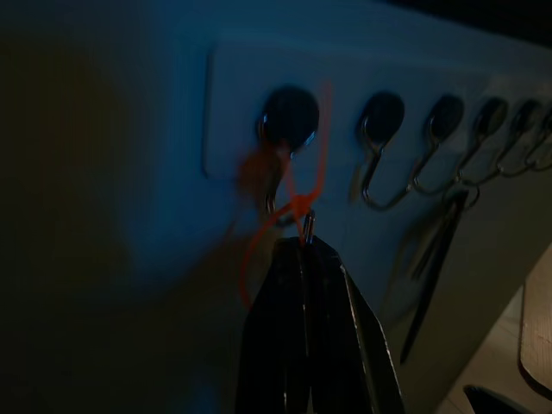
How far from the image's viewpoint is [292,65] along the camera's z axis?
0.096m

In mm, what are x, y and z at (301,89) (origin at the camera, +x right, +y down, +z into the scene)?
(8, -34, 98)

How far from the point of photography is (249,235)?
120 mm

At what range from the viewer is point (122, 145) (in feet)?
0.281

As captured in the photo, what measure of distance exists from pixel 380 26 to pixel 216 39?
0.055 m

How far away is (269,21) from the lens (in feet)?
0.288

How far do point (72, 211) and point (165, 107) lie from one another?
36 millimetres

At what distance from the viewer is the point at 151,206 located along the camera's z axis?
97mm

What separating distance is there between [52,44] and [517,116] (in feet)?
0.669

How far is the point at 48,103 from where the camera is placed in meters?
0.075

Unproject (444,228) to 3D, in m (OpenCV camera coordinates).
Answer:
(0.101, 0.012, 0.202)

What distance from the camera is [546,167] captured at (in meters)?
0.238

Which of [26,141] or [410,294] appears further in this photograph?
[410,294]

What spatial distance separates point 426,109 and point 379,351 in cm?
10.5

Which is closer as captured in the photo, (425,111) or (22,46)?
(22,46)

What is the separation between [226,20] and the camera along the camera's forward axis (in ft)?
0.272

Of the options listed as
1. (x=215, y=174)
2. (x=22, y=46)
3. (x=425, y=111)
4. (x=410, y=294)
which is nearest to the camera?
(x=22, y=46)

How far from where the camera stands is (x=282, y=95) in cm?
9.7

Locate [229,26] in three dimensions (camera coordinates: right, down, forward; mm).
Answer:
(-10, -44, 84)

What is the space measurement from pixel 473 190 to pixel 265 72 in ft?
0.530

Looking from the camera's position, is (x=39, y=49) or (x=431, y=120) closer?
(x=39, y=49)

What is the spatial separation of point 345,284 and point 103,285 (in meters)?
0.071

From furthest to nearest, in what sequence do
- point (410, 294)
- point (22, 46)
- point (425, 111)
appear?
point (410, 294) → point (425, 111) → point (22, 46)
